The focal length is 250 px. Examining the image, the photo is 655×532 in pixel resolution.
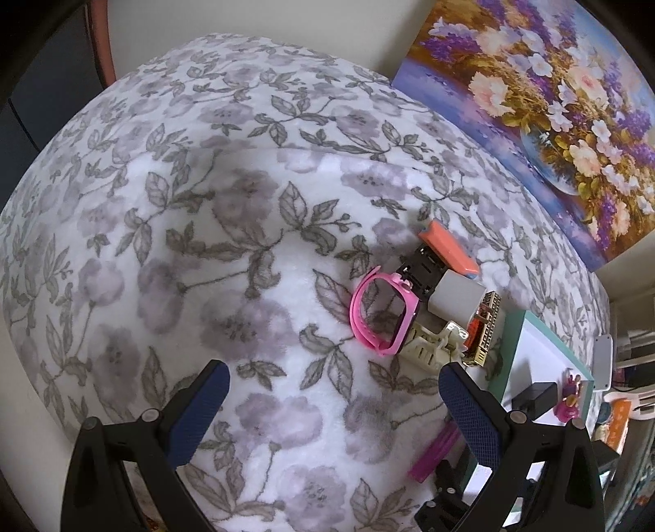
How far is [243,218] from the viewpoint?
20.7cm

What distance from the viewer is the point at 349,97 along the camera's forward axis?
29.1 cm

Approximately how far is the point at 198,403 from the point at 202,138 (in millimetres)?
274

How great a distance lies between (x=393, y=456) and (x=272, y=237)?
21.9 centimetres

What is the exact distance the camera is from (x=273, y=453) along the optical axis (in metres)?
0.162

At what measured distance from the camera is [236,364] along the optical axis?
17.6 centimetres

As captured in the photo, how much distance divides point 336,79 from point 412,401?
1.470 feet

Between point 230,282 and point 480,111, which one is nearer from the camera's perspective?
point 230,282

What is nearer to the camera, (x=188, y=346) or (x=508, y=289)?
(x=188, y=346)

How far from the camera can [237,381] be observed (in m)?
0.172

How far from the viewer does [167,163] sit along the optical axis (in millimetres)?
203

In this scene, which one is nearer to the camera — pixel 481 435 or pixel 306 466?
pixel 481 435

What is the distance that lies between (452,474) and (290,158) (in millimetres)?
336

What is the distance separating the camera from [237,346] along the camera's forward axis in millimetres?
179

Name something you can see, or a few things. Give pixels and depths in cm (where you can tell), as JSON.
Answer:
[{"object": "flowered cloth", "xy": [205, 246], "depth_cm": 19.3}, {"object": "flower painting", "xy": [553, 102]}]

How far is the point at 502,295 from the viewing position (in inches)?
9.82

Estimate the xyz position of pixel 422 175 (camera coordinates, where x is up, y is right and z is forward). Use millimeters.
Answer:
(127, 103, 252)

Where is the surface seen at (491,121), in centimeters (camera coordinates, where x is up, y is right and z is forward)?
(28.0, 26.8, 29.0)
